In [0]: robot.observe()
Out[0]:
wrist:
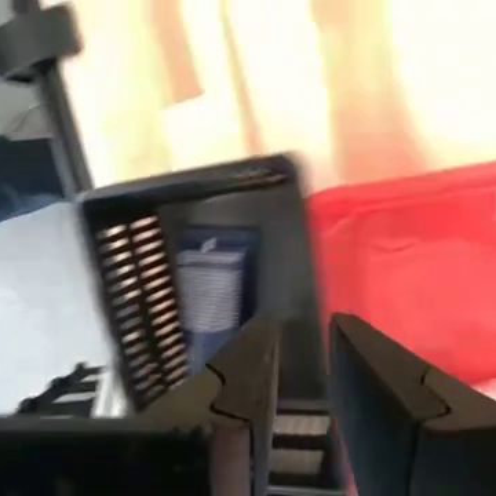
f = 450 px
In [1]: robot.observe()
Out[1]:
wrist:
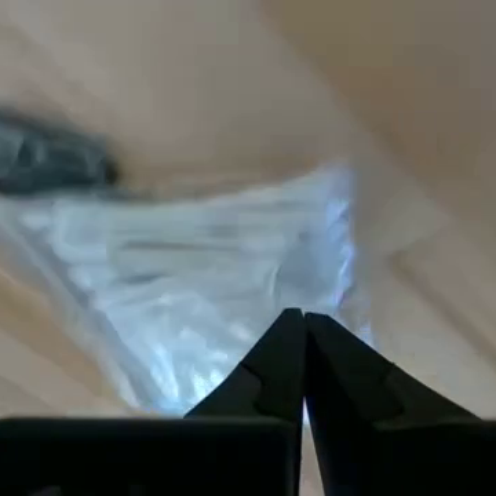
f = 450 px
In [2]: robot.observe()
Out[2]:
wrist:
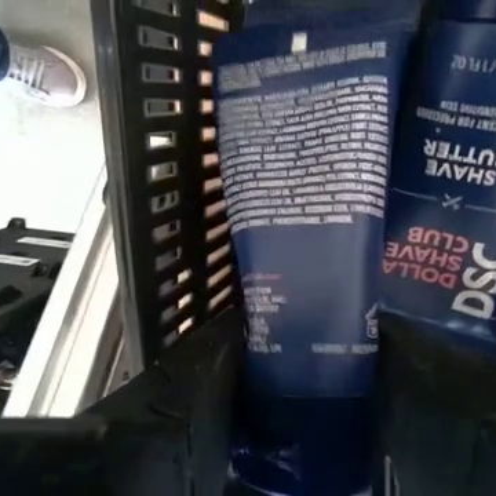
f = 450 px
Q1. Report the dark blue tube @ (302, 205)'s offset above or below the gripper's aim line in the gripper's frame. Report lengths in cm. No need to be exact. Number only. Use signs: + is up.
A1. +3

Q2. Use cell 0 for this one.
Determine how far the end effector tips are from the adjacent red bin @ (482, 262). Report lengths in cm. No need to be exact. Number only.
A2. 14

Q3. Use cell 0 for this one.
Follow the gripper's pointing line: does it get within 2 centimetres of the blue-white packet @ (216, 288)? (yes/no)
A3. no

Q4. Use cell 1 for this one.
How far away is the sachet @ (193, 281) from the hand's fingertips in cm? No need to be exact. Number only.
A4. 4

